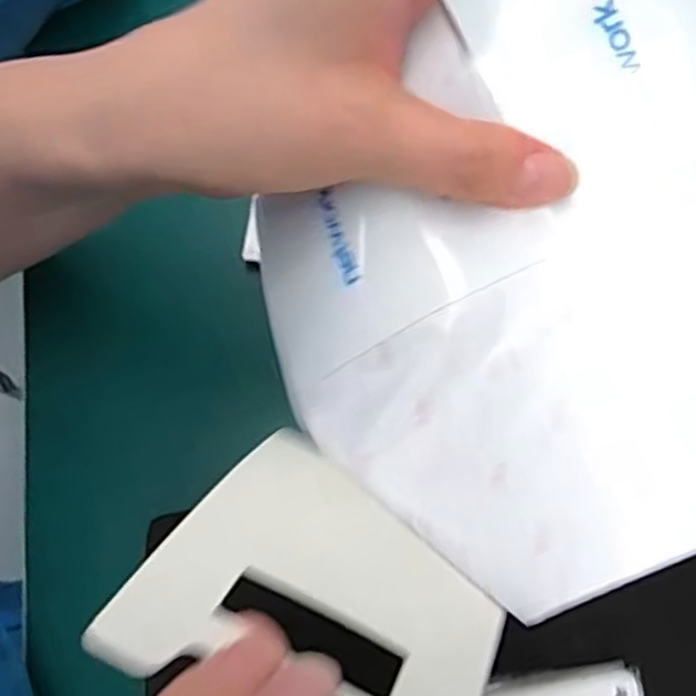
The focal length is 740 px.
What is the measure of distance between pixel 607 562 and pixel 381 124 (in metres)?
0.12

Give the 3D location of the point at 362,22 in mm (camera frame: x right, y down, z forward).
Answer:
(5, -79, 181)

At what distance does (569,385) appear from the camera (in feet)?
0.59

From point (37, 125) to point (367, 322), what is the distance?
101mm

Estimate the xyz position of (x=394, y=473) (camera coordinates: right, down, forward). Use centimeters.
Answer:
(1.4, 3.3, 19.3)

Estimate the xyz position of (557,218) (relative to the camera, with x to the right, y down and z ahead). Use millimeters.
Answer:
(57, -34, 191)

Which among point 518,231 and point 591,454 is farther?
point 518,231

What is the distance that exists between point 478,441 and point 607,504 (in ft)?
0.12

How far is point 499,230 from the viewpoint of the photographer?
195mm

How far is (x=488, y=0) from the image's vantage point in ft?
0.61

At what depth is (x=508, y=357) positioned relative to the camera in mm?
188

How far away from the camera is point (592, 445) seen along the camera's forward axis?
174mm

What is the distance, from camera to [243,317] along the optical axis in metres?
0.36

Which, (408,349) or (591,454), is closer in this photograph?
(591,454)

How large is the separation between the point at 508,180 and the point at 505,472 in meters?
0.07

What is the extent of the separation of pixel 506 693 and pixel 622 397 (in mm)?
121

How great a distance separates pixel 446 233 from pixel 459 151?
0.02 m

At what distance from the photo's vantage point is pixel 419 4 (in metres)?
0.19

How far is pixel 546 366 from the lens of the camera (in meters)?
0.18

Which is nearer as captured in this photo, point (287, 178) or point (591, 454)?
point (591, 454)

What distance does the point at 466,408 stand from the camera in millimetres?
189
